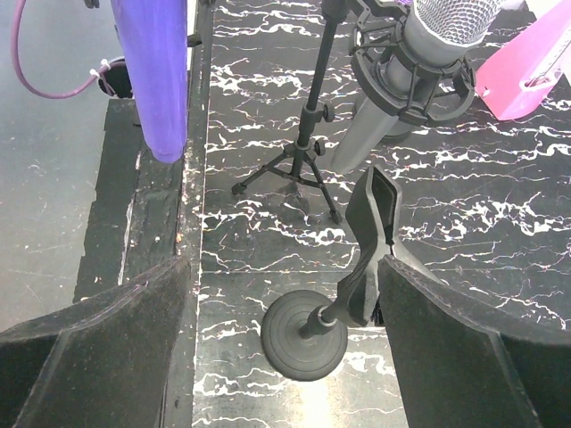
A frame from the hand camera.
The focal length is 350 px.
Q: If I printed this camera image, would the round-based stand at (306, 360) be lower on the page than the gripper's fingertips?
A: yes
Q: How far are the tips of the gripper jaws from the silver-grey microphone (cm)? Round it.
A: about 17 cm
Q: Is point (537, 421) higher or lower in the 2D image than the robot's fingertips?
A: lower
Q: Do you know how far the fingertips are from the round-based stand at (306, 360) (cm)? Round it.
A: about 32 cm
